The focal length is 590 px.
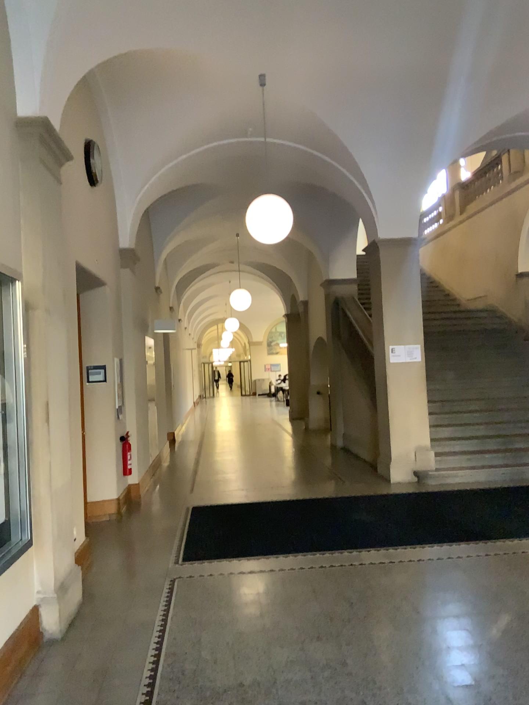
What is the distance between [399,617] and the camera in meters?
3.67

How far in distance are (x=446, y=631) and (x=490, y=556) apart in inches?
56.8

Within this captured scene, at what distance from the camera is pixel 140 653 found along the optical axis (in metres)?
3.36

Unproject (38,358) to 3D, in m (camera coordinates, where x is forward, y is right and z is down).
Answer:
(3.54, -1.36, 0.08)

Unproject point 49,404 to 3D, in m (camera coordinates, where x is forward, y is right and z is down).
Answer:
(3.73, -1.36, 0.38)

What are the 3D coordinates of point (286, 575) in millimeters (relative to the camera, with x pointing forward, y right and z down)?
(4492, 178, 1766)

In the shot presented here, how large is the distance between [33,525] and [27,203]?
1.95m

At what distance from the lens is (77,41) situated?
413cm

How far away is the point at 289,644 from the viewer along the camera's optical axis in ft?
11.1

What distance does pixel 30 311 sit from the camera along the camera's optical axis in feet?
11.6

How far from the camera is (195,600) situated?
4.05 meters

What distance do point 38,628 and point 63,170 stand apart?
3.01 metres

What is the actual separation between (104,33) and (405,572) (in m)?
4.59

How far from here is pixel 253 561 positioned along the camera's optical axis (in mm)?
4820

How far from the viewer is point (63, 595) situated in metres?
3.85

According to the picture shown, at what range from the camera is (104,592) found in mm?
4297
